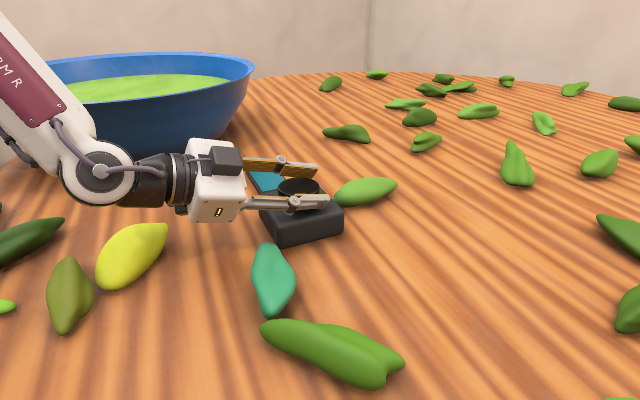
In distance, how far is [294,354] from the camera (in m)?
0.385

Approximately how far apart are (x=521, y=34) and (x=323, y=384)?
2.230 meters

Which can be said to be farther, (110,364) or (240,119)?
(240,119)

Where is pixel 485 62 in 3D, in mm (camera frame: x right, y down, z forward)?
(989, -821, 2262)

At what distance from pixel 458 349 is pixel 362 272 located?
0.155 metres

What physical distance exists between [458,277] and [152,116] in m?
0.613

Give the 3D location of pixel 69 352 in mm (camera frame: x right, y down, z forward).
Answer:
(-266, 162, 402)

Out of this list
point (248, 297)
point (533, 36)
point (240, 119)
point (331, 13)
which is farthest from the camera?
point (331, 13)

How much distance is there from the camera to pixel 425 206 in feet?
2.197

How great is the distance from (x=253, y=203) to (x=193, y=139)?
0.364 ft

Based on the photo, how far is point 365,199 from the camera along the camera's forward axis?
0.655 metres

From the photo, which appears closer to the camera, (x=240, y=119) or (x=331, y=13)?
(x=240, y=119)

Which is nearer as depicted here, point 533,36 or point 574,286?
point 574,286

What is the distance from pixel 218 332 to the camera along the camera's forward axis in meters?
0.425

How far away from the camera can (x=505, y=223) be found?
2.036 ft

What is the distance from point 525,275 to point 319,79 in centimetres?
129.4

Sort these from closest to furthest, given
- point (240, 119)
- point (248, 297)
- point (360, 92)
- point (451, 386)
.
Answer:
point (451, 386) → point (248, 297) → point (240, 119) → point (360, 92)

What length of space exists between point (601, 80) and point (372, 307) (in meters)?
1.858

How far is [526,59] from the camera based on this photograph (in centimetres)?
201.7

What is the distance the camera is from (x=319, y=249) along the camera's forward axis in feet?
1.837

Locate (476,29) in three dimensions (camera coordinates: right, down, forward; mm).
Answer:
(940, -1024, 2273)

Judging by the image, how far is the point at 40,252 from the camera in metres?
0.555

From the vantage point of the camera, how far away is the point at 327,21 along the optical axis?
313.0cm
